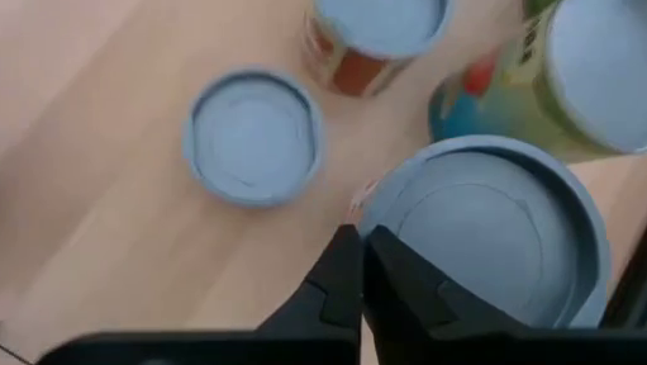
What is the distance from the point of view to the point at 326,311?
0.209 ft

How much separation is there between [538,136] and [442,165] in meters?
0.075

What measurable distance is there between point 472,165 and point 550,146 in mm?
71

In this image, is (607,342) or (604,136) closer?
(607,342)

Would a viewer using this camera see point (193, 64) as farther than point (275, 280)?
Yes

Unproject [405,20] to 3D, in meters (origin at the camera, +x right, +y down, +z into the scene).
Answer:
(0.038, -0.075, 0.191)

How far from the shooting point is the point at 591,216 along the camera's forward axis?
11.3 centimetres

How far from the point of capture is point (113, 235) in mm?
248

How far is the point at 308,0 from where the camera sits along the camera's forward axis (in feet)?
0.804

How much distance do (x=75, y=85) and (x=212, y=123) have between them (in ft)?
0.411

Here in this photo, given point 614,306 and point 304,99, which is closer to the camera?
point 304,99

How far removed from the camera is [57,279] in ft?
0.785

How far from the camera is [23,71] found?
0.249 m

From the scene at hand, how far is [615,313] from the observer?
29.0cm

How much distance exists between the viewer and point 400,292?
0.235 feet

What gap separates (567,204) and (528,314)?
3.3 centimetres

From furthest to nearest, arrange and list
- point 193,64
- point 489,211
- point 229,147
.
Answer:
point 193,64 > point 229,147 > point 489,211

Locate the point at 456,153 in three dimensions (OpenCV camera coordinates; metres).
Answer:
(0.037, -0.008, 0.115)

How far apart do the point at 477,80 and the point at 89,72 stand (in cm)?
23.0

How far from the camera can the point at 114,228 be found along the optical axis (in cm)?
24.8

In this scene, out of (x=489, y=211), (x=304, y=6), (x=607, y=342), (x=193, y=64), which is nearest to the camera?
(x=607, y=342)

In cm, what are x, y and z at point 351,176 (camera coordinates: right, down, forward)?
(1.6, -0.3, 23.4)

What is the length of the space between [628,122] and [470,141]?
8.4 cm
